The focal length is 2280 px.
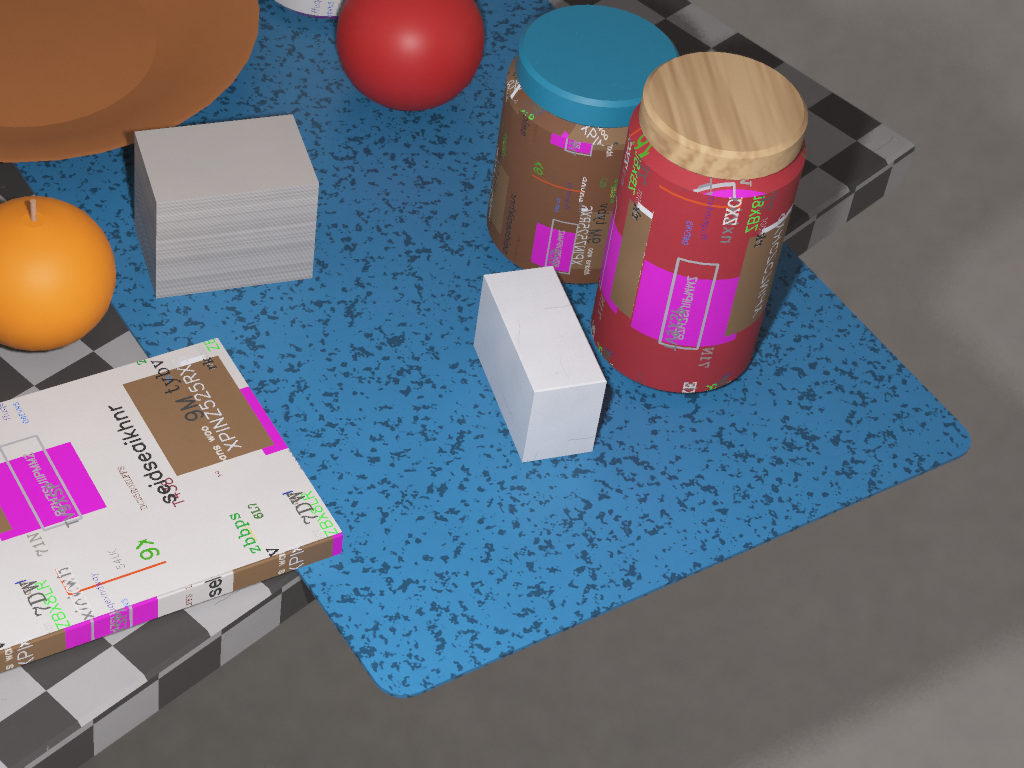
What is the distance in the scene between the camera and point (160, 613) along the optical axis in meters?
0.887

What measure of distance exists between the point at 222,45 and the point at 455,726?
832 mm

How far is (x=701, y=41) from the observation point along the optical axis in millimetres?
1193

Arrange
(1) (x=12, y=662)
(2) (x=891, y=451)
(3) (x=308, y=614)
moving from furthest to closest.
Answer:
1. (3) (x=308, y=614)
2. (2) (x=891, y=451)
3. (1) (x=12, y=662)

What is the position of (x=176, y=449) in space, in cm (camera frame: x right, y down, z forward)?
(-13.7, 2.7, 93.4)

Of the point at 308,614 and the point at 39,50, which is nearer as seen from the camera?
the point at 39,50

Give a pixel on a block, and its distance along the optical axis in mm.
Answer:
[539,363], 947 mm

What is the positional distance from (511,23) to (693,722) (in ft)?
2.688

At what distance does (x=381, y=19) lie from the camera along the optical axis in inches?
42.36

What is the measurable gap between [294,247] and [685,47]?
11.00 inches

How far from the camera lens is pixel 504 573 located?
924 mm

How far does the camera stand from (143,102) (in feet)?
3.577

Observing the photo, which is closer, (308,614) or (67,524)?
(67,524)

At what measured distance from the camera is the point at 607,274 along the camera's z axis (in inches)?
38.83

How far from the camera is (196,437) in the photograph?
93.9 cm

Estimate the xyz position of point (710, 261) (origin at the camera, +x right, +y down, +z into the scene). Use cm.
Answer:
(8.2, -5.1, 94.4)

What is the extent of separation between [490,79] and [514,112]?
6.08 inches

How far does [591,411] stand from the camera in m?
0.956
